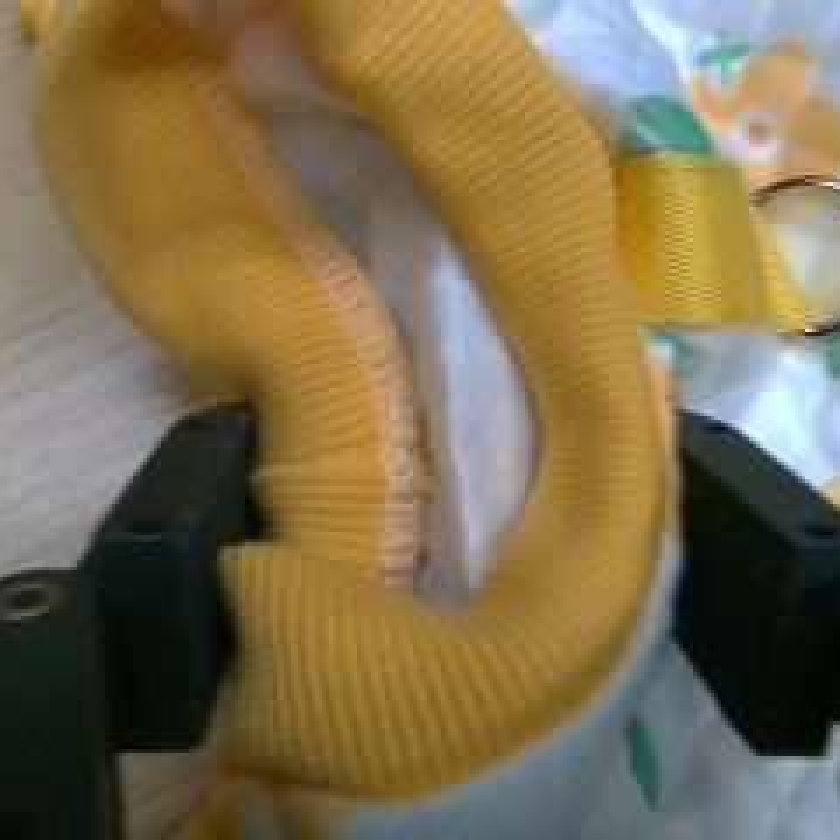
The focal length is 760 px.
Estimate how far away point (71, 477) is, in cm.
10.7
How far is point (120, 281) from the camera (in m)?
0.09
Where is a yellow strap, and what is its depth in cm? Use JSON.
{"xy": [701, 260], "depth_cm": 7.9}
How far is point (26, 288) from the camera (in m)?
0.12
